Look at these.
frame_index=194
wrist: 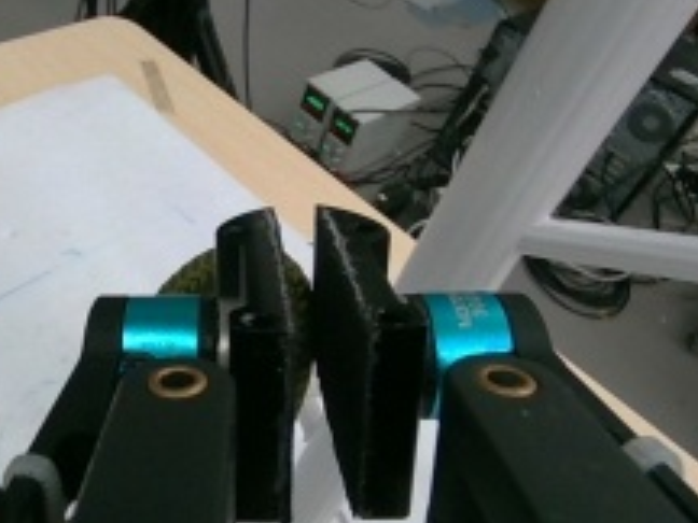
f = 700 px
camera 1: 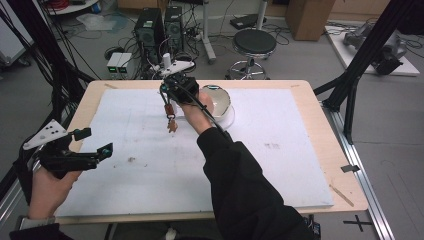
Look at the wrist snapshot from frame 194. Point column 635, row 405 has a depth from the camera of 4.4 feet.
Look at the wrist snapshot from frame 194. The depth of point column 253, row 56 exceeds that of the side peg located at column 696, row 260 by 5.4 feet.
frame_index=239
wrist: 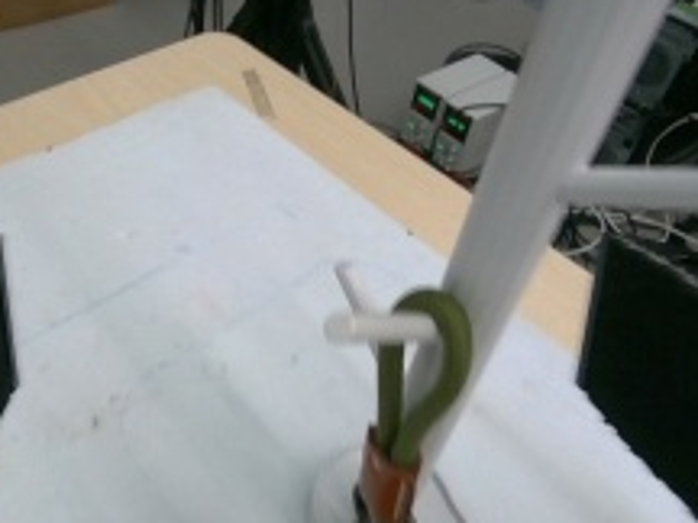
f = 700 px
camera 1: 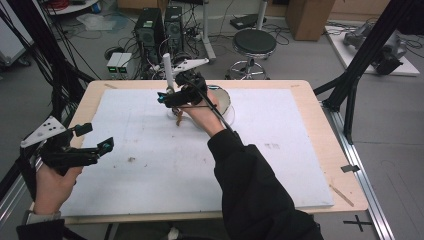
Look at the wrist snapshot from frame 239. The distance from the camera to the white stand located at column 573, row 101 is 0.5 feet.
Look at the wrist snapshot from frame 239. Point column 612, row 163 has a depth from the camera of 5.2 feet.
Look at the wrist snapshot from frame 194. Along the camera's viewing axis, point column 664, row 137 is 5.0 feet out.
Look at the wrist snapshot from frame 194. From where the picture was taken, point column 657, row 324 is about 4.9 feet away.
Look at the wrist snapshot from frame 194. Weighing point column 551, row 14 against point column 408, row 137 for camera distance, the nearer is point column 551, row 14.
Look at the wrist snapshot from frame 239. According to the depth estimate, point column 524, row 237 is 0.6 feet from the camera.
